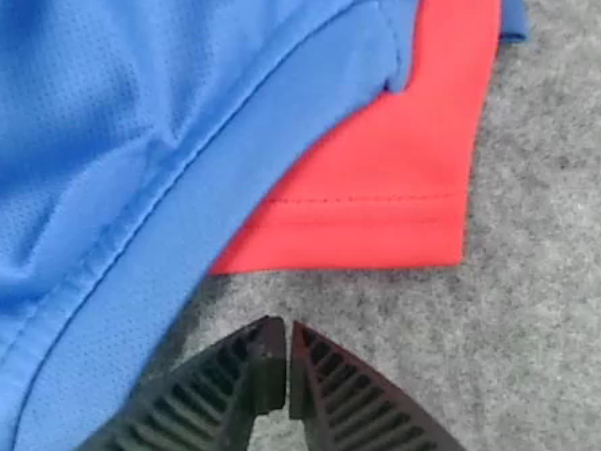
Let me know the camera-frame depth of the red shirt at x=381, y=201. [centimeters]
12.9 cm

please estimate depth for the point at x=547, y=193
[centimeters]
14.1 cm

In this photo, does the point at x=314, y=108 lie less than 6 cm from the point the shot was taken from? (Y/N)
N

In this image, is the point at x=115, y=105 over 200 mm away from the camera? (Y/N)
N

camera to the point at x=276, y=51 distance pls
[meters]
0.128 m

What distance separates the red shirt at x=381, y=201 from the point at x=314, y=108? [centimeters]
2.4 cm

